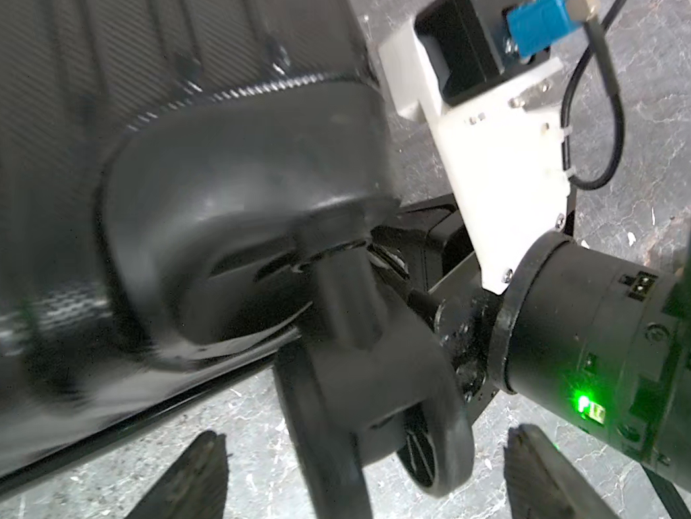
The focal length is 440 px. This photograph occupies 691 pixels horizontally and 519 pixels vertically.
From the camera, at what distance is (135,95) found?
0.301ft

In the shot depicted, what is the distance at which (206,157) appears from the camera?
94 millimetres

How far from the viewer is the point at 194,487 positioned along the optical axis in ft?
0.27

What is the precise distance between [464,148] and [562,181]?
1.68 inches

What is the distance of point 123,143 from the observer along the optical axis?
0.09 meters

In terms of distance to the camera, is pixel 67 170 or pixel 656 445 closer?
pixel 67 170

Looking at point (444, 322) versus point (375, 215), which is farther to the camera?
point (444, 322)

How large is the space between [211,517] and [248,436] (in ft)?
0.70

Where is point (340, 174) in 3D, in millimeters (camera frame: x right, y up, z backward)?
(-1, 19, -102)

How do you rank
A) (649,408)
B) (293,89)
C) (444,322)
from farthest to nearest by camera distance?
1. (444,322)
2. (649,408)
3. (293,89)

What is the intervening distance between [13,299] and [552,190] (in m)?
0.16

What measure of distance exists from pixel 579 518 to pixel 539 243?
93 millimetres

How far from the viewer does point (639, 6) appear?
43.0 centimetres

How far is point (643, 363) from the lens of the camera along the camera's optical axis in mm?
118

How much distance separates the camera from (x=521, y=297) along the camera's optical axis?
0.14 m

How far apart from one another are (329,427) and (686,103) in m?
0.50

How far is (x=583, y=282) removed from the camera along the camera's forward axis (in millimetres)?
132

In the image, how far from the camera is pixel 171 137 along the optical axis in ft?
0.30

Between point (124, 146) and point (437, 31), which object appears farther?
point (437, 31)

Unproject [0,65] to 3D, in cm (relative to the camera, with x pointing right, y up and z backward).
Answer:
(-7.1, 3.8, -9.2)

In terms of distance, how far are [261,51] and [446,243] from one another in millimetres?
91

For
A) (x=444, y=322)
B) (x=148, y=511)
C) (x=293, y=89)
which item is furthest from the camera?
(x=444, y=322)

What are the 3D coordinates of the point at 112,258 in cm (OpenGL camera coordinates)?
(-4.6, 0.1, -9.2)
